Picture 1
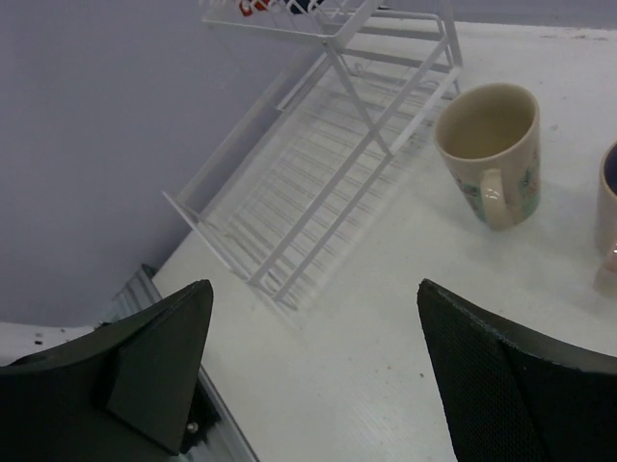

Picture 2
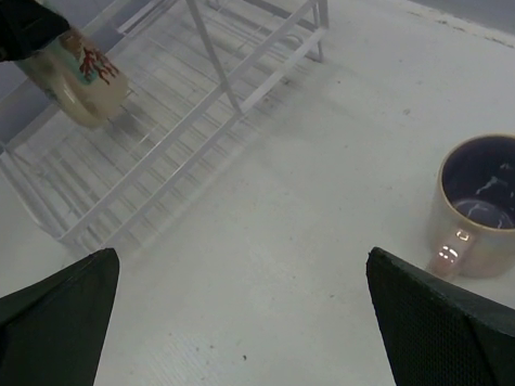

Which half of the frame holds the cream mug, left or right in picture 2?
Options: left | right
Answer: right
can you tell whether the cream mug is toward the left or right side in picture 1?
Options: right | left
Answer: right
